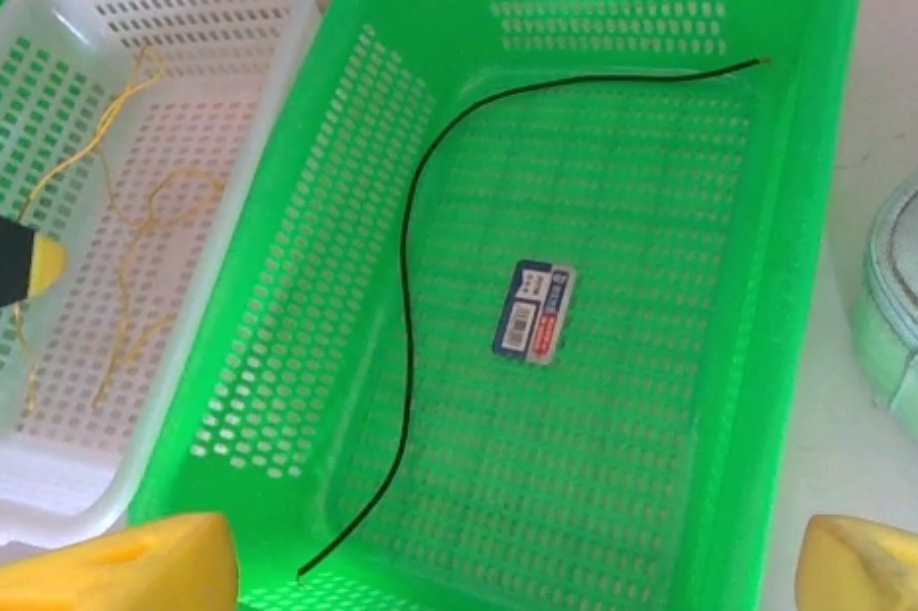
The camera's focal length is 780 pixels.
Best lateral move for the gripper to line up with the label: right.
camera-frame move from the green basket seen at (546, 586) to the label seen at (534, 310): 4 mm to the left, 125 mm up and 54 mm forward
